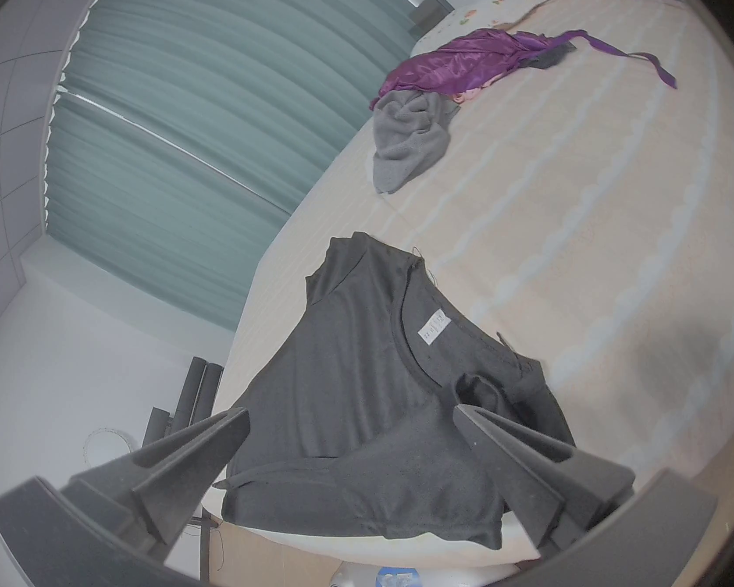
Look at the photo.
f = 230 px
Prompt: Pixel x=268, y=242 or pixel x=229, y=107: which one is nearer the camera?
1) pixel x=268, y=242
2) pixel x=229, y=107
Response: 2) pixel x=229, y=107

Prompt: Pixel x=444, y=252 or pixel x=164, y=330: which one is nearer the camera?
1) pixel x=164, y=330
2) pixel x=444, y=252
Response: 2) pixel x=444, y=252

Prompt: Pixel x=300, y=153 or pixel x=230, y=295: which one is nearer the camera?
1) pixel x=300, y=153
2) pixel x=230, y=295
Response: 1) pixel x=300, y=153

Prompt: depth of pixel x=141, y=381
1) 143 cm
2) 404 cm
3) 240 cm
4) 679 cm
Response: 1) 143 cm

